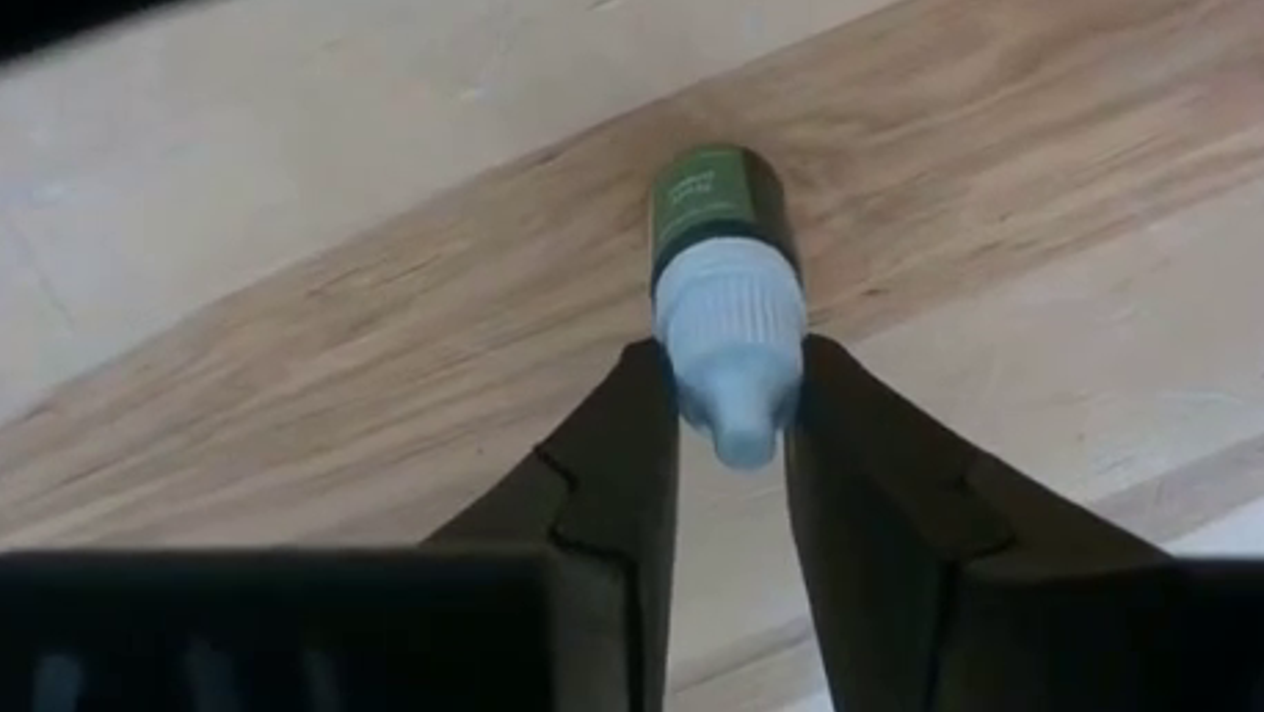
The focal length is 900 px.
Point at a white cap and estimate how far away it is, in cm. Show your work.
Pixel: (727, 293)
Opposite edges: (729, 238), (729, 465)
Size in the image = 465 − 238 = 227 px
Real size ≈ 2.6 cm
Depth = focal length × real size ÷ size in the image = 900 × 2.6 ÷ 227 = 10.3 cm
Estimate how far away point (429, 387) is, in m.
0.141
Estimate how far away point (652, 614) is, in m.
0.069
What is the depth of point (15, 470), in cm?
14.1
